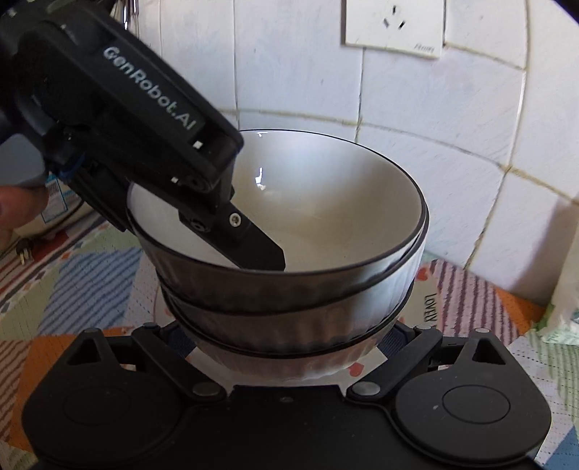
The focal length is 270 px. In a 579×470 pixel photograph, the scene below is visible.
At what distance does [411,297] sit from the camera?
0.18m

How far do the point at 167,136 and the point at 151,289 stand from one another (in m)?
0.22

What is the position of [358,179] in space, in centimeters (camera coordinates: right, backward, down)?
(3.7, -13.0, -3.6)

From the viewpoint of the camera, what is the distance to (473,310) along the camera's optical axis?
0.21 m

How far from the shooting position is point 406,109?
0.20 meters

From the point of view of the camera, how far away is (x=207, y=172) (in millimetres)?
65

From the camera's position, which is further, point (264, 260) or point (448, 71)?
point (448, 71)

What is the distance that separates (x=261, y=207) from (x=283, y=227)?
0.02m

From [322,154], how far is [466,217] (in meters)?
0.18

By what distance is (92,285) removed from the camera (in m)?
0.24

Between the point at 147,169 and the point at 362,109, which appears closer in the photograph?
the point at 147,169

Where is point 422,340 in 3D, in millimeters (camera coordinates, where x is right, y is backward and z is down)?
(46, -78, 30)

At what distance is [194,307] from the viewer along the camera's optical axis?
0.228 ft

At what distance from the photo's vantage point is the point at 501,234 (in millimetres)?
206

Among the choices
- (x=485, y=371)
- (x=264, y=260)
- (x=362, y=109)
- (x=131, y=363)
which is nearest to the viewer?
(x=485, y=371)

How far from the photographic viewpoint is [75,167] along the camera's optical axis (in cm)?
8.1

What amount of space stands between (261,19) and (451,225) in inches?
11.62
